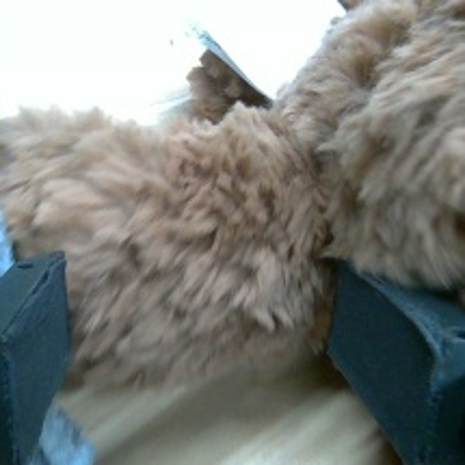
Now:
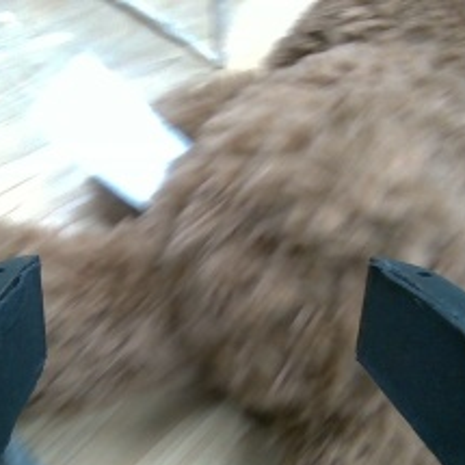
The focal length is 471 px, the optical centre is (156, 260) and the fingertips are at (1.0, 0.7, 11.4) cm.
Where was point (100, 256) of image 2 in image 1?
[199, 151]
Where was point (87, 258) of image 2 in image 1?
[177, 154]
